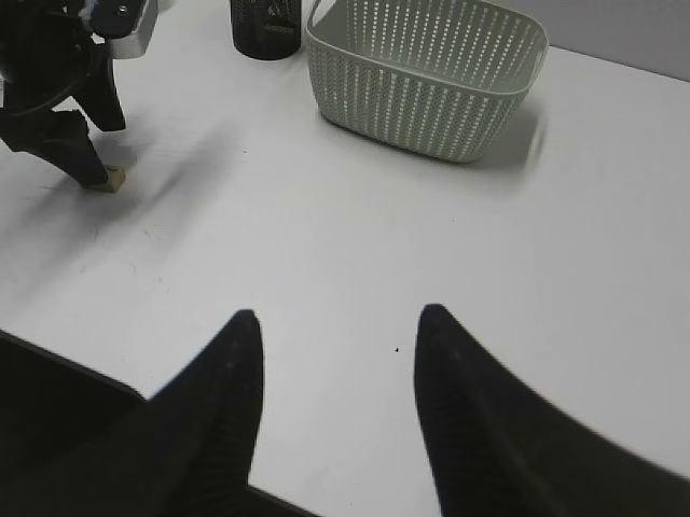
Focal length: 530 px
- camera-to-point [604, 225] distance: 46 cm
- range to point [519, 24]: 51 cm
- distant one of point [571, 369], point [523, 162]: point [523, 162]
